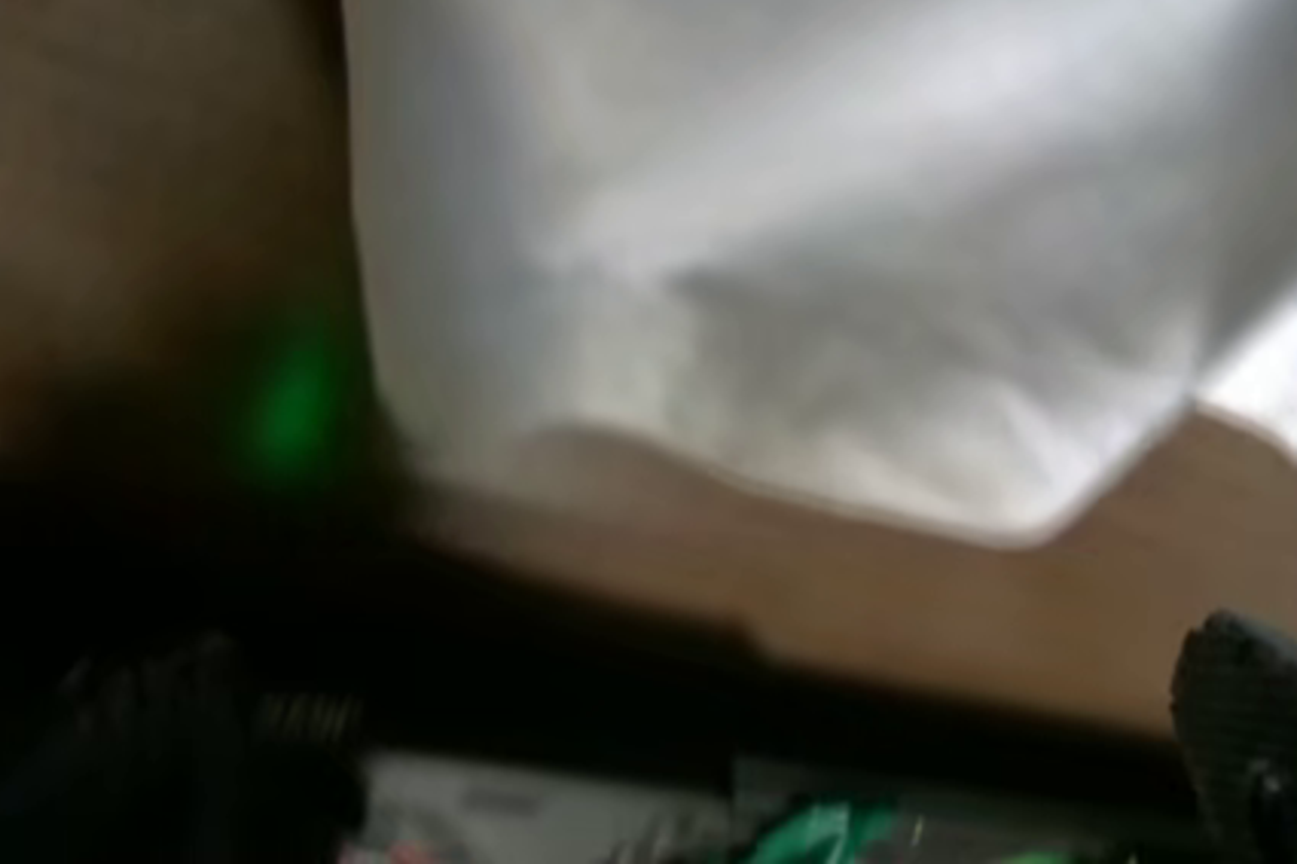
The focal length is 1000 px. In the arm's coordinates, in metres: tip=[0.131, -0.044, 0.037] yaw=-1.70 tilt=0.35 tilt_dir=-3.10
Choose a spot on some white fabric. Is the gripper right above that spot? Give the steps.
White fabric: at (968, 111)
Where the gripper would land: (689, 302)
Gap right in the picture ≈ 0.030 m
Gap up in the picture ≈ 0.030 m
Picture right, in the arm's axes = (cos(yaw), sin(yaw)) = (cos(-1.70), sin(-1.70)) = (-0.129, -0.992)
Picture up, in the arm's axes = (-sin(yaw), cos(yaw)) = (0.992, -0.129)
Move = gap right × picture right + gap up × picture up = 0.030 × (-0.129, -0.992) + 0.030 × (0.992, -0.129) = (0.026, -0.034) m
Target = tip + move = (0.131, -0.044) + (0.026, -0.034) = (0.157, -0.078) m
Distance to move = √(0.026² + (-0.034)²) = 0.043 m
Lined up (within 0.02 m)? 0.043 ≥ 0.02, so no
